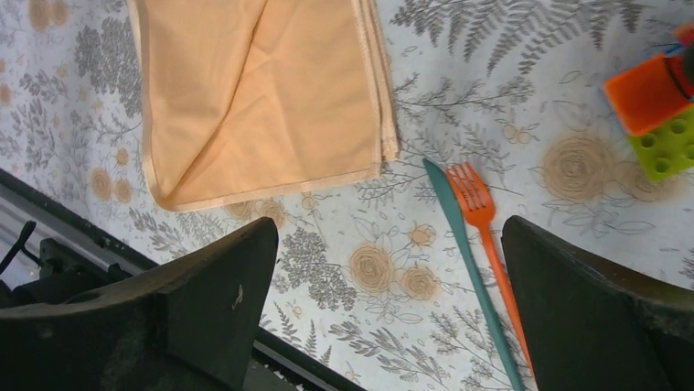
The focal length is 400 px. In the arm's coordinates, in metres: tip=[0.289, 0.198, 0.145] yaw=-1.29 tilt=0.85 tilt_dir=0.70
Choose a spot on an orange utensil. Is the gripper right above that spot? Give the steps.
Orange utensil: pixel (472, 193)
Going straight down, the gripper lands at: (475, 180)
Offset right in the picture ≈ -0.003 m
Offset up in the picture ≈ -0.010 m
Picture right, in the arm's axes = (cos(yaw), sin(yaw)) = (cos(-1.29), sin(-1.29)) = (0.277, -0.961)
Picture up, in the arm's axes = (-sin(yaw), cos(yaw)) = (0.961, 0.277)
Move = offset right × picture right + offset up × picture up = -0.003 × (0.277, -0.961) + (-0.010) × (0.961, 0.277) = (-0.010, 0.000) m
Target = tip + move = (0.289, 0.198) + (-0.010, 0.000) = (0.279, 0.198) m
Length of the move = √((-0.010)² + 0.000²) = 0.010 m
Lined up (within 0.02 m)? 0.010 < 0.02, so yes
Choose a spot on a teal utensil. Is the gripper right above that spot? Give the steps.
Teal utensil: pixel (445, 196)
Going straight down, the gripper lands at: (475, 180)
Offset right in the picture ≈ -0.022 m
Offset up in the picture ≈ -0.014 m
Picture right, in the arm's axes = (cos(yaw), sin(yaw)) = (cos(-1.29), sin(-1.29)) = (0.277, -0.961)
Picture up, in the arm's axes = (-sin(yaw), cos(yaw)) = (0.961, 0.277)
Move = offset right × picture right + offset up × picture up = -0.022 × (0.277, -0.961) + (-0.014) × (0.961, 0.277) = (-0.020, 0.017) m
Target = tip + move = (0.289, 0.198) + (-0.020, 0.017) = (0.269, 0.215) m
Length of the move = √((-0.020)² + 0.017²) = 0.026 m
Lined up (within 0.02 m)? 0.026 ≥ 0.02, so no
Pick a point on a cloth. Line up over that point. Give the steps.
Cloth: pixel (267, 112)
Going straight down, the gripper lands at: (475, 180)
Offset right in the picture ≈ -0.182 m
Offset up in the picture ≈ 0.051 m
Picture right, in the arm's axes = (cos(yaw), sin(yaw)) = (cos(-1.29), sin(-1.29)) = (0.277, -0.961)
Picture up, in the arm's axes = (-sin(yaw), cos(yaw)) = (0.961, 0.277)
Move = offset right × picture right + offset up × picture up = -0.182 × (0.277, -0.961) + 0.051 × (0.961, 0.277) = (-0.001, 0.189) m
Target = tip + move = (0.289, 0.198) + (-0.001, 0.189) = (0.288, 0.387) m
Length of the move = √((-0.001)² + 0.189²) = 0.189 m
Lined up before moving (within 0.02 m)? 0.189 ≥ 0.02, so no
